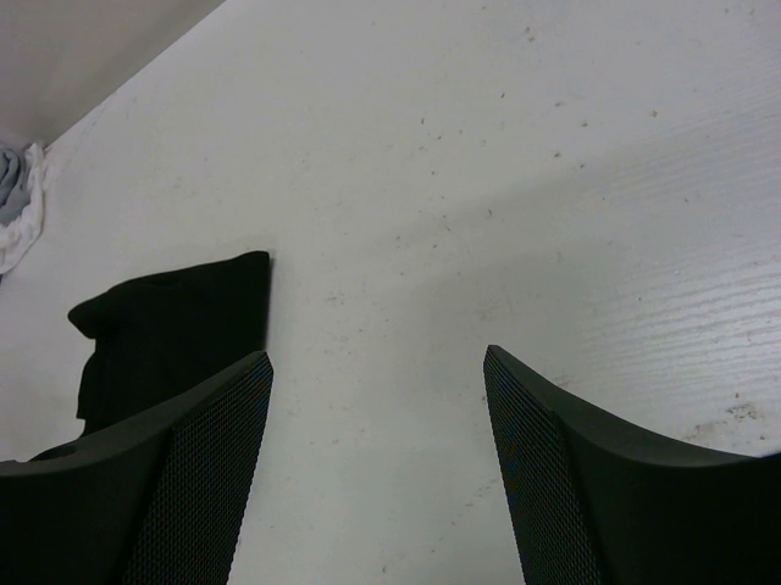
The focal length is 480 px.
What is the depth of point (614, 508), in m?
0.062
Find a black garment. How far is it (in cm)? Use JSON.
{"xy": [166, 329], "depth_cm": 36.9}
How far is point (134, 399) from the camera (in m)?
0.370
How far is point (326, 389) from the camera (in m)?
0.286
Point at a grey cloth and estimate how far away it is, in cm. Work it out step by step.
Pixel: (15, 198)
Edge pixels: (15, 151), (15, 218)
Size in the image = 218 − 151 = 67 px
Physical size ≈ 9.6 cm
Depth = focal length × physical size ÷ size in the image = 480 × 9.6 ÷ 67 = 68.8 cm
